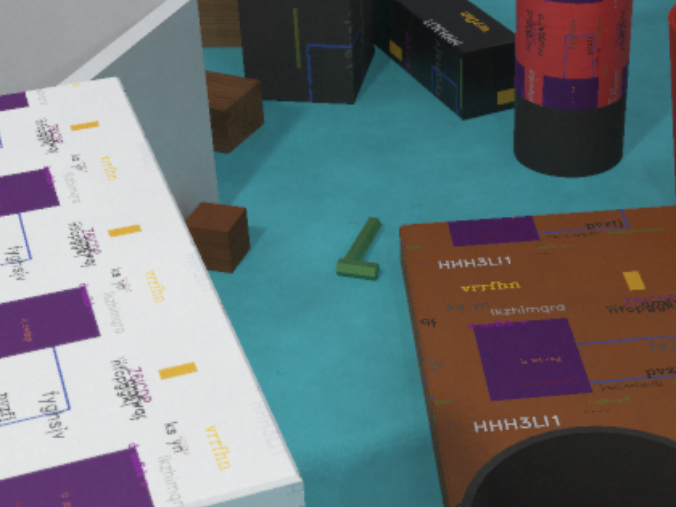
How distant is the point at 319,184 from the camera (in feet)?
2.40

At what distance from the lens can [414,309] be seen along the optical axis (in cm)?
59.5

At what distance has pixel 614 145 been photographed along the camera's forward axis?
0.72m

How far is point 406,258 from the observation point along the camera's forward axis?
0.63 meters

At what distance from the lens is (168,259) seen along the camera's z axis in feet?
0.90

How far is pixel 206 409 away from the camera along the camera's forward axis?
23.3 centimetres

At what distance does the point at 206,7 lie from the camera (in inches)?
34.51

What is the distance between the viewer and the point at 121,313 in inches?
10.16

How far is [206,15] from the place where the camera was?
2.886 ft
